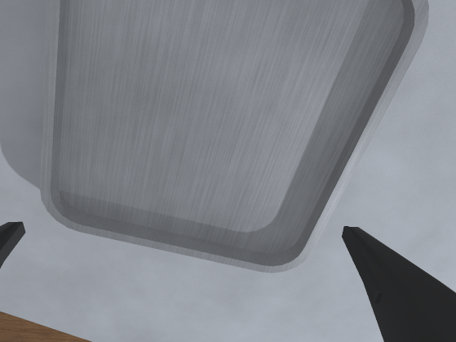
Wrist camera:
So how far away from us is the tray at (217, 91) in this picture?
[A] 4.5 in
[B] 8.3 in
B
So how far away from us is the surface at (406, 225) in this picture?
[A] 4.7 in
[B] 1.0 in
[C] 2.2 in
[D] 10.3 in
D
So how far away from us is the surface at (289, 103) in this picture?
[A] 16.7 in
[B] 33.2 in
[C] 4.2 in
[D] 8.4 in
D
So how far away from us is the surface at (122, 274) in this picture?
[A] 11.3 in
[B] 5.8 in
A
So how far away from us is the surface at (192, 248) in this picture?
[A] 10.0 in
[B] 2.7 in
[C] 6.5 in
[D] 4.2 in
A
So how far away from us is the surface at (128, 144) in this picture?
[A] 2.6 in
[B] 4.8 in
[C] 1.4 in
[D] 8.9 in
D
